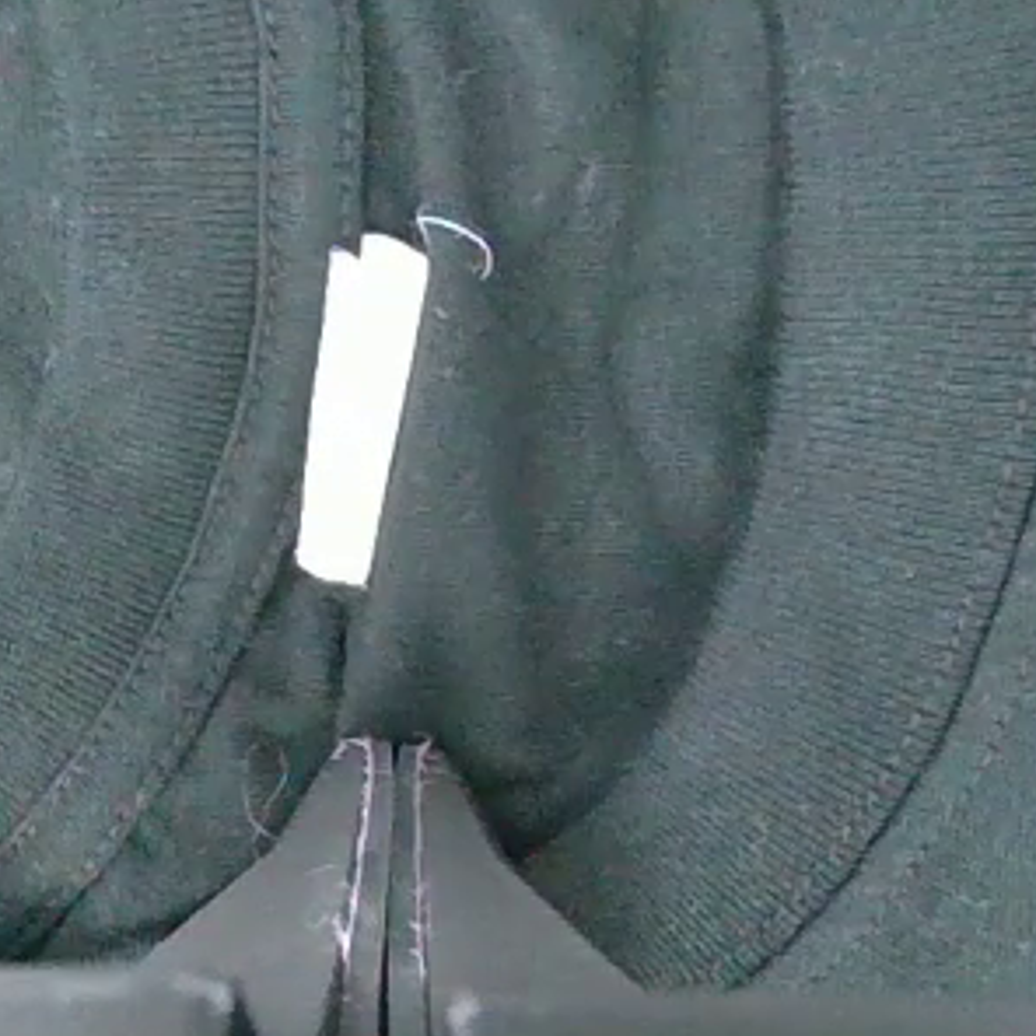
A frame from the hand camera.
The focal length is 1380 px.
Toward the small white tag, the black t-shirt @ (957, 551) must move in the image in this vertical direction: up.
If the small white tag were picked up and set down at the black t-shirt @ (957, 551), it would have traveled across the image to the right.
